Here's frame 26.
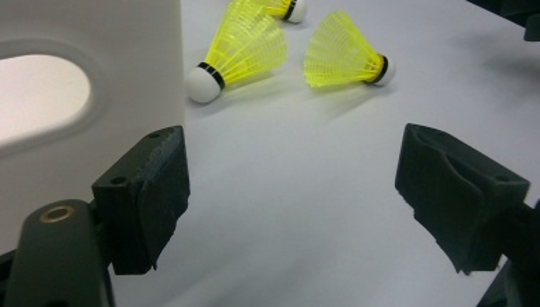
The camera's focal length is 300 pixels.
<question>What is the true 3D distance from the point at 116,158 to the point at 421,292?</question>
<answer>approx. 17.6 cm</answer>
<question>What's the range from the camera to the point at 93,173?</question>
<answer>approx. 12.8 cm</answer>
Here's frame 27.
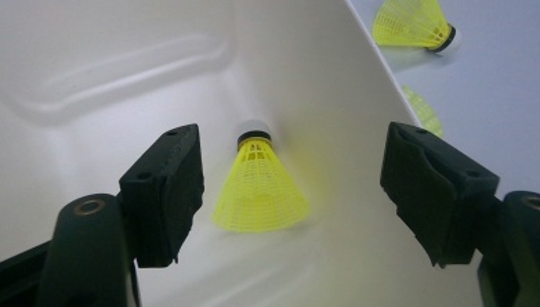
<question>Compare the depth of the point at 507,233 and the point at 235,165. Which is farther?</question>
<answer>the point at 235,165</answer>
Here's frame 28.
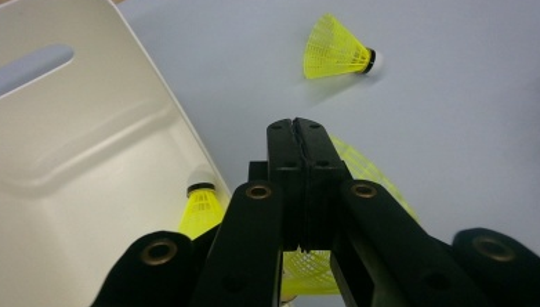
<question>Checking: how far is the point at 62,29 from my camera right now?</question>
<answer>approx. 20.1 cm</answer>
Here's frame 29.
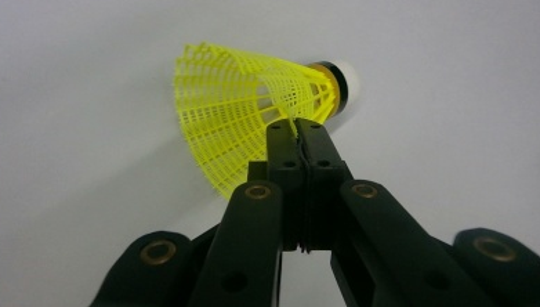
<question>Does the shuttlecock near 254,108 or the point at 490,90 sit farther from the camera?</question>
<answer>the point at 490,90</answer>
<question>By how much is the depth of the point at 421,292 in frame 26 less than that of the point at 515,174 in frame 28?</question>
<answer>15.3 cm</answer>
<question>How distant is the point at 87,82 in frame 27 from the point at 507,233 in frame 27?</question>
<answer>approx. 27.3 cm</answer>
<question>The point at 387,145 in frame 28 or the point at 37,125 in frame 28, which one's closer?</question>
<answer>the point at 37,125 in frame 28</answer>
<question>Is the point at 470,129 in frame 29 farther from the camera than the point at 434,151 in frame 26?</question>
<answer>yes</answer>
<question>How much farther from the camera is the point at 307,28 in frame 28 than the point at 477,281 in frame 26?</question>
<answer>16.2 cm</answer>
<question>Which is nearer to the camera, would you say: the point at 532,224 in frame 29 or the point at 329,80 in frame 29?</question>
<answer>the point at 329,80 in frame 29</answer>
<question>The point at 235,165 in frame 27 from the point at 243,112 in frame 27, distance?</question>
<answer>approx. 5.7 cm</answer>
